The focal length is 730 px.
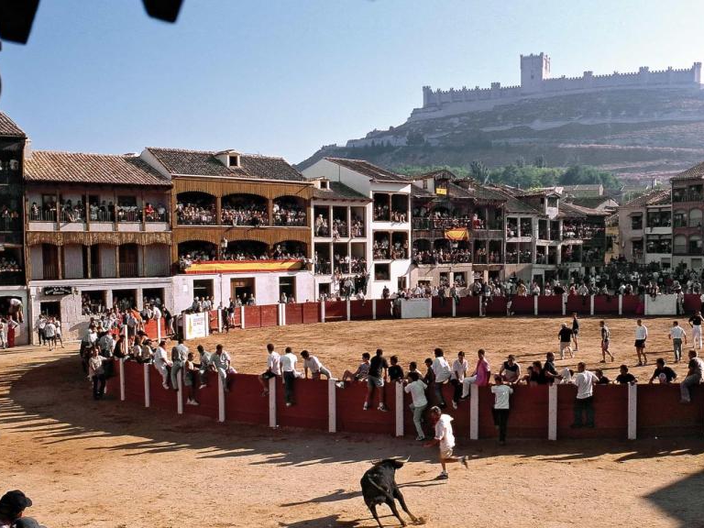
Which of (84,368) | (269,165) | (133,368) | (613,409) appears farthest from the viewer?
(269,165)

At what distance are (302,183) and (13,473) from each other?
1430 inches

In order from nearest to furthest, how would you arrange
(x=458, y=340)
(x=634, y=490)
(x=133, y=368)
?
(x=634, y=490) → (x=133, y=368) → (x=458, y=340)

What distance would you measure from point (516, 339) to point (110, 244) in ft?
73.7

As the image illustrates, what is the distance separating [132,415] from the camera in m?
19.2

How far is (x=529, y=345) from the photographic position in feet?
100

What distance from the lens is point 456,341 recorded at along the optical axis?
32436 mm

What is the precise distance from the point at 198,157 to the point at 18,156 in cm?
1219

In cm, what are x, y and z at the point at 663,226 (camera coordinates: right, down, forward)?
(2879, -344, 6750)

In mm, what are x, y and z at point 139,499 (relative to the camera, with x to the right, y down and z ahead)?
(-3611, 4001, 12360)

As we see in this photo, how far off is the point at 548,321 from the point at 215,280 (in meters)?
19.8

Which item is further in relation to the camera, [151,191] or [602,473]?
[151,191]

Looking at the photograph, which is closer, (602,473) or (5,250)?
(602,473)

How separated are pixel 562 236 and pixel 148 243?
42276 mm

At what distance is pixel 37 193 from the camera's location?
3793 centimetres

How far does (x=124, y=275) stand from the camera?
40795 mm

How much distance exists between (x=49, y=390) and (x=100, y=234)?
18146 millimetres

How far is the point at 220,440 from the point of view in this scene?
16450 millimetres

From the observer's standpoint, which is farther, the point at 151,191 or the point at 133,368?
the point at 151,191

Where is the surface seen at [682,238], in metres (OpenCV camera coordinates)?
(29.55, -2.26, 65.25)

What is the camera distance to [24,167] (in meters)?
37.7

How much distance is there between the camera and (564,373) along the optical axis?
16202 mm

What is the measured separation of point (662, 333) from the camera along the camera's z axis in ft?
108
